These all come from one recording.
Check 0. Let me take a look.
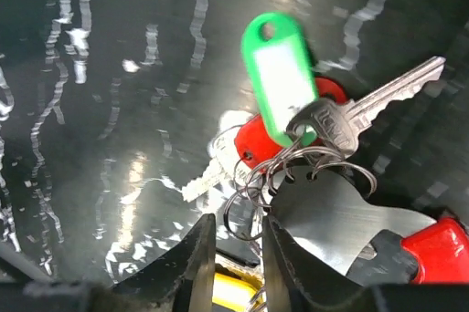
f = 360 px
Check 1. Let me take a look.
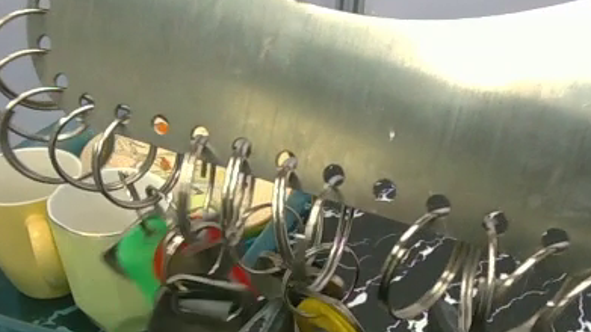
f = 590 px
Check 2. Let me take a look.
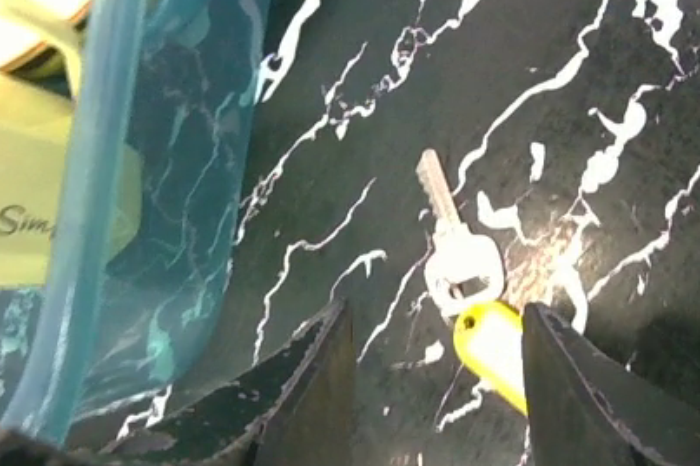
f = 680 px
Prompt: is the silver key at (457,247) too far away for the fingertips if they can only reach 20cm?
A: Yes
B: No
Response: B: No

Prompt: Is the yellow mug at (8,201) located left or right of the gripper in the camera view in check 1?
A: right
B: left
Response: B: left

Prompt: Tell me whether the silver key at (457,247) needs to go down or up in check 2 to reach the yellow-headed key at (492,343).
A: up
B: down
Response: B: down

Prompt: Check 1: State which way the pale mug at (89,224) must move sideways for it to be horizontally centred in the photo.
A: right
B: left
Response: A: right

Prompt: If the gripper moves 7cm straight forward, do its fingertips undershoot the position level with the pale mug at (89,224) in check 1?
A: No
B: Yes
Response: B: Yes

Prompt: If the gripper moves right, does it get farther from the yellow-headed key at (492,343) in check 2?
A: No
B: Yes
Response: A: No

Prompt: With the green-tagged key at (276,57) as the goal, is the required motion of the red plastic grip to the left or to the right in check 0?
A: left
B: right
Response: A: left

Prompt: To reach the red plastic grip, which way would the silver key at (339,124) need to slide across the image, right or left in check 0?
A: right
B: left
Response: A: right

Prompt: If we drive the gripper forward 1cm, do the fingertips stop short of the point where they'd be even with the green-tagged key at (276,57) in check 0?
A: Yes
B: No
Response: A: Yes

